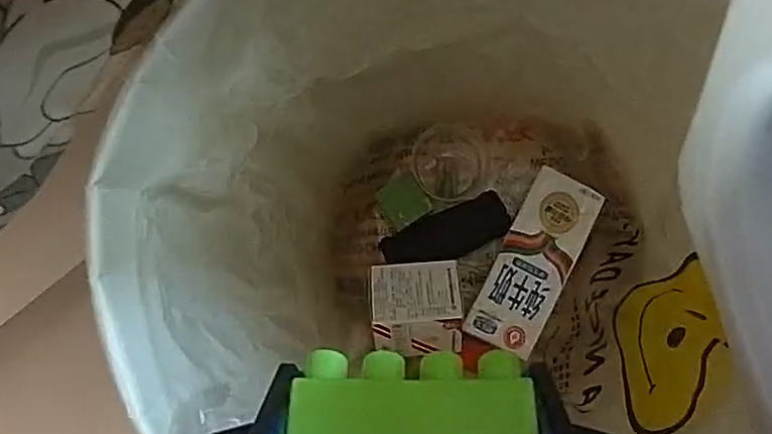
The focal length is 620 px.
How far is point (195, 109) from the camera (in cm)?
18.5
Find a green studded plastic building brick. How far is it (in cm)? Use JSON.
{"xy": [374, 427], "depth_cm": 10.0}
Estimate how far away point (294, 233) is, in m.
0.317
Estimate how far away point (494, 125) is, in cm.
41.0
